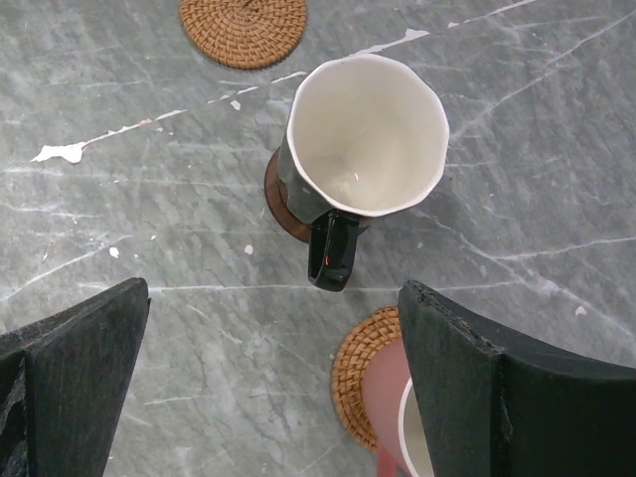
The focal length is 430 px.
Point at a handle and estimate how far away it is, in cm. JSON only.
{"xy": [335, 229], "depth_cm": 21.6}
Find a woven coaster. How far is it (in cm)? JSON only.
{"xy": [244, 32], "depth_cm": 33.6}
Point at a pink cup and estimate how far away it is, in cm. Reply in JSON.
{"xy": [391, 406], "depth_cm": 21.4}
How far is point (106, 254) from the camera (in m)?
0.303
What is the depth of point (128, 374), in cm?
13.3
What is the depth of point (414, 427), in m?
0.223
